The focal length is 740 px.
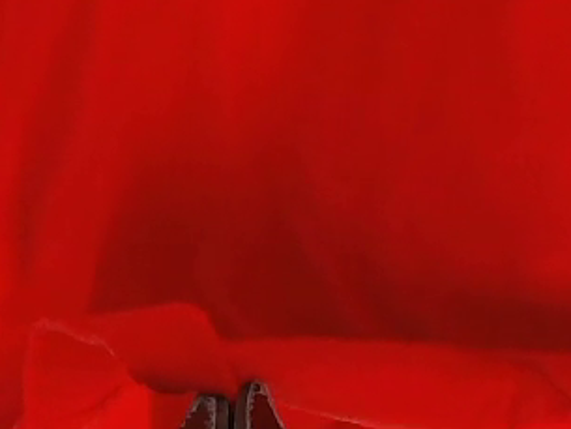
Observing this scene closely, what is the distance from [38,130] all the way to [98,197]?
0.032 metres

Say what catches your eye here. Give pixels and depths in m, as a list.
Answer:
- cloth [380,135]: 0.275 m

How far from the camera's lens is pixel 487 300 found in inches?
11.39

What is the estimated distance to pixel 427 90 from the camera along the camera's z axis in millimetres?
273

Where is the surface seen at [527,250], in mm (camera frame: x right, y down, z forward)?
(92, 14, 286)

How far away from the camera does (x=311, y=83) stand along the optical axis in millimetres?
269

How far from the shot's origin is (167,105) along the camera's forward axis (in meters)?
0.266

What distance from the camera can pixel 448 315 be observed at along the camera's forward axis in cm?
29.0

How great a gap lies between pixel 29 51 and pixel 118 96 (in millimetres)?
34

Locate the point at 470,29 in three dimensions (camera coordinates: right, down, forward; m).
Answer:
(0.064, -0.064, 0.269)

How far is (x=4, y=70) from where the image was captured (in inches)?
10.24

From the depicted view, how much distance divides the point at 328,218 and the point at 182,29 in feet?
0.280

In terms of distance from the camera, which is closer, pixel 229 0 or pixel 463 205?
pixel 229 0

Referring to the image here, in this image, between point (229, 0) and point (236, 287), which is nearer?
point (229, 0)

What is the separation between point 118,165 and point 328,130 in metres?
0.077

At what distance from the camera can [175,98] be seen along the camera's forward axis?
0.872ft

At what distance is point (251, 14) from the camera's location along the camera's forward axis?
0.859 feet

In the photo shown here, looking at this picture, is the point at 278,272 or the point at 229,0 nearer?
the point at 229,0
